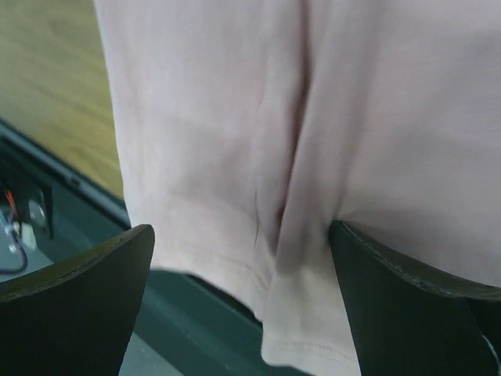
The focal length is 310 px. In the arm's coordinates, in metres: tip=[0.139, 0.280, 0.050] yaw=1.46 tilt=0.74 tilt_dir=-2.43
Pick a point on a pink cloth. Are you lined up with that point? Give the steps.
Pink cloth: at (274, 119)
Going straight down, the gripper lands at: (260, 216)
Error right in the picture ≈ 0.007 m
Error up in the picture ≈ 0.050 m
Picture right, in the arm's axes = (cos(yaw), sin(yaw)) = (cos(1.46), sin(1.46)) = (0.111, 0.994)
Picture up, in the arm's axes = (-sin(yaw), cos(yaw)) = (-0.994, 0.111)
Move = error right * picture right + error up * picture up = 0.007 * (0.111, 0.994) + 0.050 * (-0.994, 0.111) = (-0.049, 0.013) m
New position = tip + move = (0.139, 0.280) + (-0.049, 0.013) = (0.090, 0.293) m
Distance to move = sqrt((-0.049)^2 + 0.013^2) = 0.051 m
Lined up (within 0.02 m)? 0.051 >= 0.02, so no
